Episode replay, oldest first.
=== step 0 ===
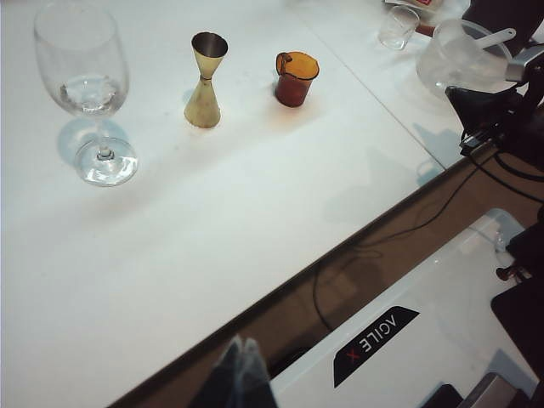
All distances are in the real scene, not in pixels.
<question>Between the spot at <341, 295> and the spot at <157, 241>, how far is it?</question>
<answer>Approx. 90.1 centimeters</answer>
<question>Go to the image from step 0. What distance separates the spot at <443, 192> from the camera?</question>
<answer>Approx. 158.1 centimeters</answer>
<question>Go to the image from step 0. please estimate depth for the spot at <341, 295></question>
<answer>Approx. 125.7 centimeters</answer>
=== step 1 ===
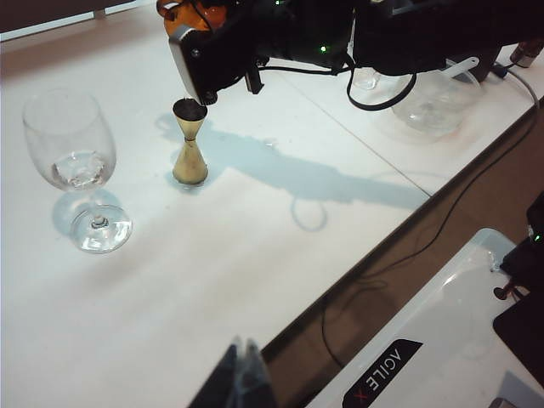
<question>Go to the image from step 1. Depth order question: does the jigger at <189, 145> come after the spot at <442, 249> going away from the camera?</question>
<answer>No</answer>
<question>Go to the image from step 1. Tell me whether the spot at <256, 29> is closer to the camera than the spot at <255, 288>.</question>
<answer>Yes</answer>
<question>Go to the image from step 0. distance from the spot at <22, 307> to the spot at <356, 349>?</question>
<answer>Approx. 36.6 centimeters</answer>
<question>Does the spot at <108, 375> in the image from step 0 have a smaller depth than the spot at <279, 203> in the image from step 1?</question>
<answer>Yes</answer>
